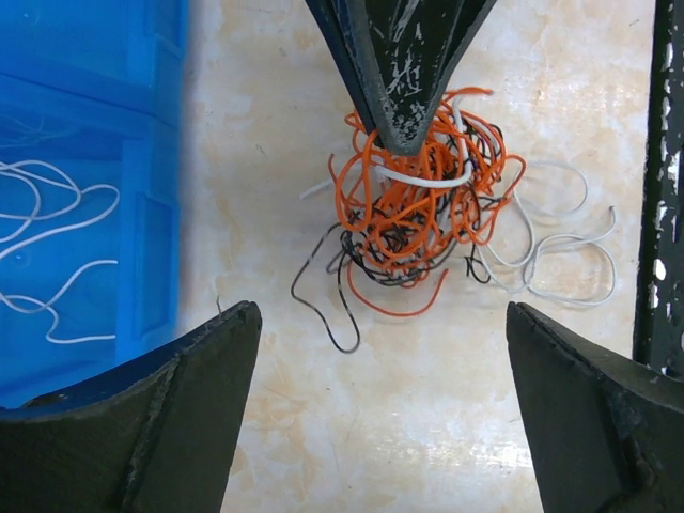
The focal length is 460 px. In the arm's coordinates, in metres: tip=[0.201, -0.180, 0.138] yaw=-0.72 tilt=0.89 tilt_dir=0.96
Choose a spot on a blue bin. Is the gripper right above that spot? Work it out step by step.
Blue bin: at (16, 118)
Going straight down, the gripper lands at: (410, 291)
Error right in the image ≈ -0.165 m
Error up in the image ≈ 0.081 m
Image right, in the arm's axes = (cos(yaw), sin(yaw)) = (cos(-0.72), sin(-0.72)) = (0.752, -0.659)
Image up, in the arm's axes = (-sin(yaw), cos(yaw)) = (0.659, 0.752)
Move = error right × image right + error up × image up = -0.165 × (0.752, -0.659) + 0.081 × (0.659, 0.752) = (-0.071, 0.170) m
Target = tip + move = (0.201, -0.180) + (-0.071, 0.170) = (0.130, -0.010) m
Length of the move = √((-0.071)² + 0.170²) = 0.184 m
Lined up (within 0.02 m)? 0.184 ≥ 0.02, so no
